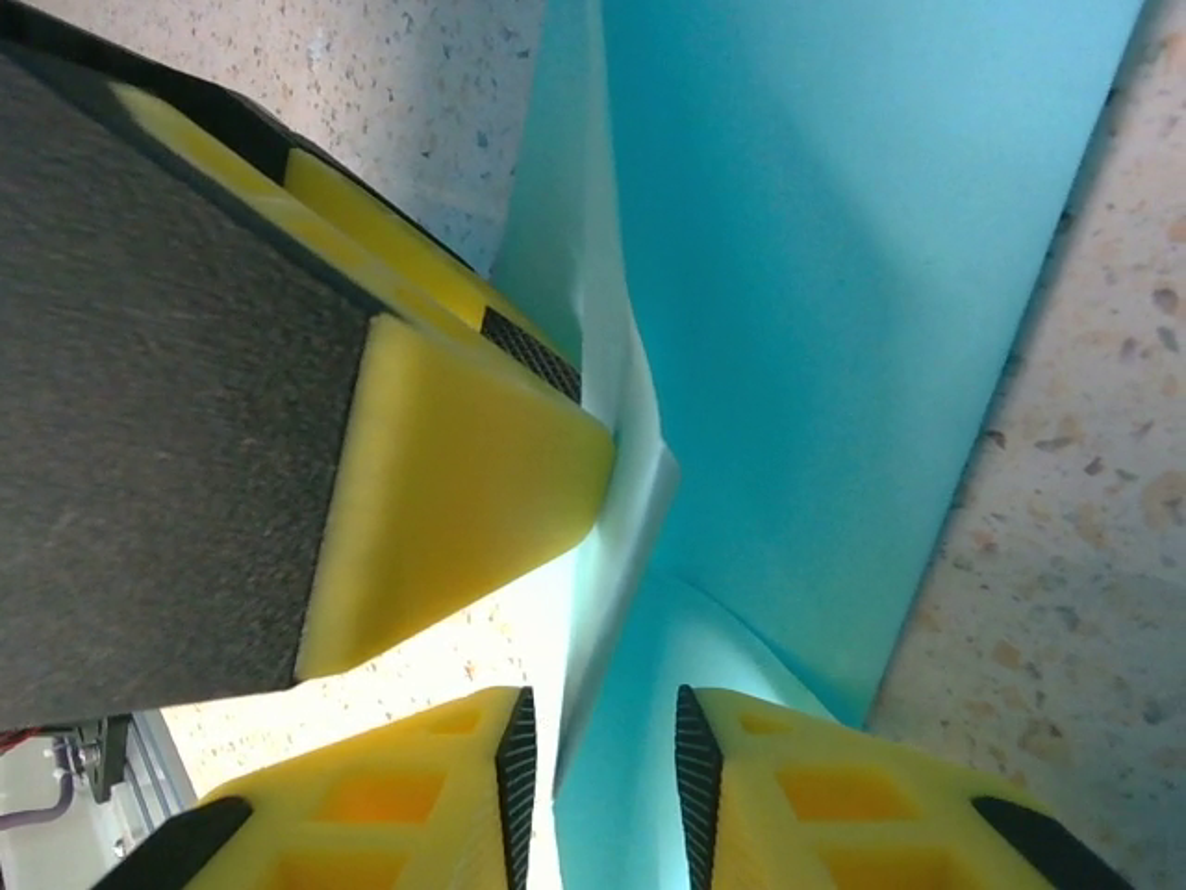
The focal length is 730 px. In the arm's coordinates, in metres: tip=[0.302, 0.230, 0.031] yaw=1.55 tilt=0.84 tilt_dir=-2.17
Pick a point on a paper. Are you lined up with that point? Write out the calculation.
Paper: pixel (836, 279)
Spot straight below the gripper: (713, 674)
Offset right in the picture ≈ 0.020 m
Offset up in the picture ≈ 0.057 m
Picture right, in the arm's axes = (cos(yaw), sin(yaw)) = (cos(1.55), sin(1.55)) = (0.021, 1.000)
Picture up, in the arm's axes = (-sin(yaw), cos(yaw)) = (-1.000, 0.021)
Move = offset right × picture right + offset up × picture up = 0.020 × (0.021, 1.000) + 0.057 × (-1.000, 0.021) = (-0.057, 0.021) m
Goal = tip + move = (0.302, 0.230) + (-0.057, 0.021) = (0.245, 0.251) m
Distance to move = √((-0.057)² + 0.021²) = 0.061 m
Lined up (within 0.02 m)? 0.061 ≥ 0.02, so no
